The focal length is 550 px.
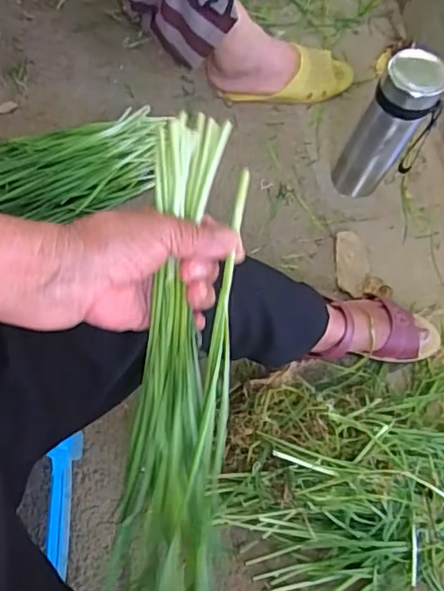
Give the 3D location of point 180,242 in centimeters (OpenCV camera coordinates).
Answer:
(-2.8, -3.2, 35.7)

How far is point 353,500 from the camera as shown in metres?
0.71

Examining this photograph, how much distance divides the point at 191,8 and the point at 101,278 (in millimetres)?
687

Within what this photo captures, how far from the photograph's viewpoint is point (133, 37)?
1104 mm

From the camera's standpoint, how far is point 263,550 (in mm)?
738

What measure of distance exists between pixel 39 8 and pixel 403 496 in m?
1.09

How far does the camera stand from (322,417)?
2.523 feet

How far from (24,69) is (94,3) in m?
0.21

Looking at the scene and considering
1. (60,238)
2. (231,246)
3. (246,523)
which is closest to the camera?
(60,238)

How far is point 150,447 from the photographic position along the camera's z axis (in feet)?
1.27

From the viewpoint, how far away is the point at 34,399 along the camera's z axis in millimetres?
394

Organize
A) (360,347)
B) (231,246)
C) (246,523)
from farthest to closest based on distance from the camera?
(360,347) > (246,523) > (231,246)

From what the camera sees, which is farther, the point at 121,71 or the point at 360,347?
the point at 121,71

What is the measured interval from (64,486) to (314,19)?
1.02 meters

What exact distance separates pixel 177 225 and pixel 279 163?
70.7 cm

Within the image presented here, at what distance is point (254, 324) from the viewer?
63.8cm

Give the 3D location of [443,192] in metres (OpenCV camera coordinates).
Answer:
(0.385, -0.174, 1.049)

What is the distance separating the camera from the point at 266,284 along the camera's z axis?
61.5 cm

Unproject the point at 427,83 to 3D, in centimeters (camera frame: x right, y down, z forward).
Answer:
(27.3, -28.1, 82.0)

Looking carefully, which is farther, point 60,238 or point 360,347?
point 360,347

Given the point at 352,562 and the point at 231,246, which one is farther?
the point at 352,562

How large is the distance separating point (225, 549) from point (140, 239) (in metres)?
0.56

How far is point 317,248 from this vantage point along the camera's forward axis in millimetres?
963
